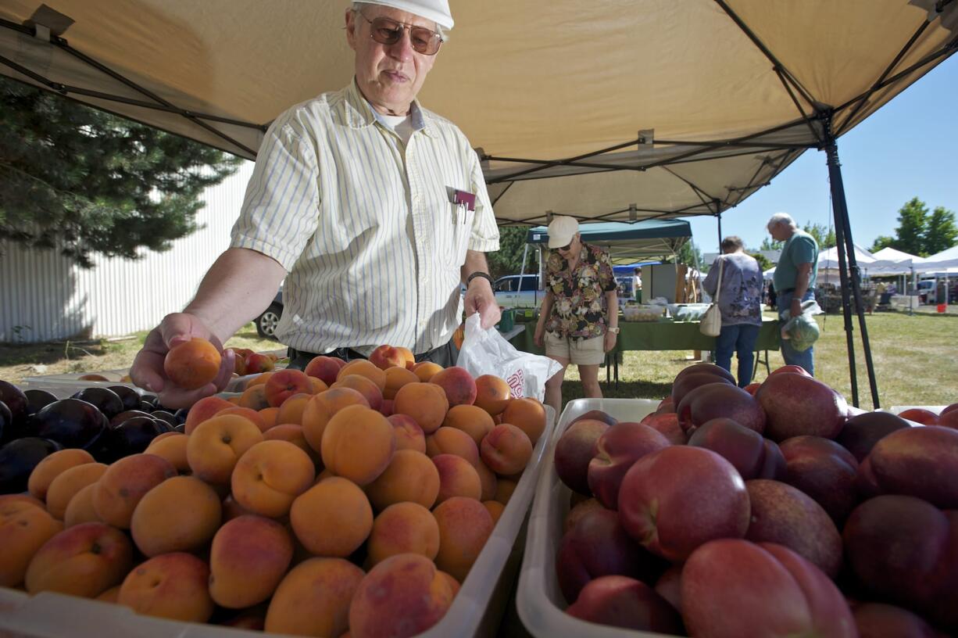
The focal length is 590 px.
(1) The eyeglasses at (395, 30) length? Measure in m. A rough figure will do.
Solution: Roughly 0.16 meters
(2) Let me know the depth of the eyeglasses at (395, 30). Measure in m. A rough figure will do.
Solution: Roughly 1.07 meters
